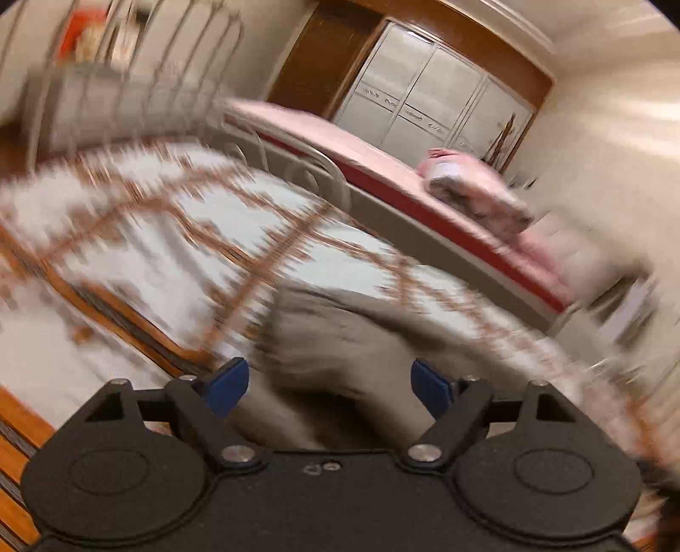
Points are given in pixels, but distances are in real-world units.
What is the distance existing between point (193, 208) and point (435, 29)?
4079mm

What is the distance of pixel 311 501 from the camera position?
0.047 metres

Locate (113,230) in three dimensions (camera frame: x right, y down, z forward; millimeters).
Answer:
(-242, -63, 284)

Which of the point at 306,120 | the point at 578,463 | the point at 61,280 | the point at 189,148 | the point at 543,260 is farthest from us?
the point at 306,120

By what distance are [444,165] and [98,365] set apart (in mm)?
1547

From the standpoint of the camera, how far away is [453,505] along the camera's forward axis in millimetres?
44

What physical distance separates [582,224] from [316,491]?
7.406ft

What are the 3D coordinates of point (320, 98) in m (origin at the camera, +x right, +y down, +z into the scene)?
(-0.169, -2.487, 3.620)

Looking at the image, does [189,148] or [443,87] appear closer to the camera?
[189,148]

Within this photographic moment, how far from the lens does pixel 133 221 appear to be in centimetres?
31.1

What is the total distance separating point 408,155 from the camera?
355.2 centimetres

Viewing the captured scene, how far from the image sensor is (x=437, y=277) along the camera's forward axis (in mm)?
672

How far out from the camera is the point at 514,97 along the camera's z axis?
294.4 centimetres

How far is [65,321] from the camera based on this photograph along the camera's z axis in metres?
0.180

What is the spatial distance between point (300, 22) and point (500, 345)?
15.023 ft

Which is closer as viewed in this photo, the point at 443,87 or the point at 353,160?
the point at 353,160

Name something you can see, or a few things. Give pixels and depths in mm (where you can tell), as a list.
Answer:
- pants (340, 340)
- wardrobe (425, 106): 3257 mm
- rolled quilt (472, 191): 1269 mm

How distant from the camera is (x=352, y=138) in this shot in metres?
1.998
